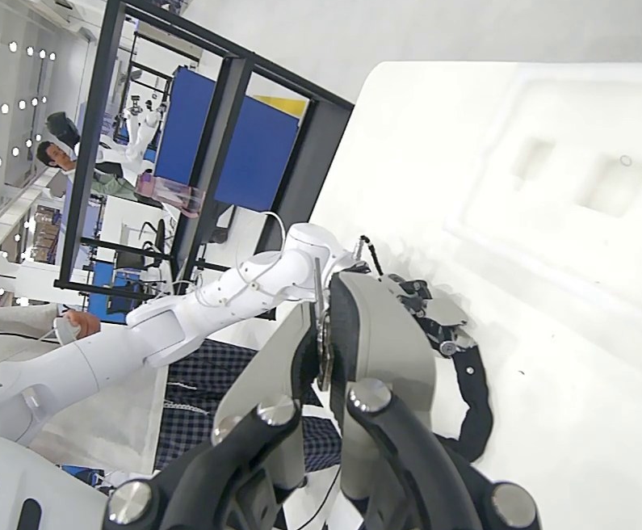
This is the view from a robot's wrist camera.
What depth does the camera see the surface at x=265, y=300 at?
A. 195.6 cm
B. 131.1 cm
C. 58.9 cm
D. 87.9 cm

C.

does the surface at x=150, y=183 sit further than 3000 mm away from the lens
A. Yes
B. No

B.

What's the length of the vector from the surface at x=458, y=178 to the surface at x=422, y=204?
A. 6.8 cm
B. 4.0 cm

A.

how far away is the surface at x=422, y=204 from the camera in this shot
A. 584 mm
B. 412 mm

A.

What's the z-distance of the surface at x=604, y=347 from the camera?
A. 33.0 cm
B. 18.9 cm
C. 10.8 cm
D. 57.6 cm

A.

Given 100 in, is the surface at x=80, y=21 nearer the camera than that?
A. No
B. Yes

A.

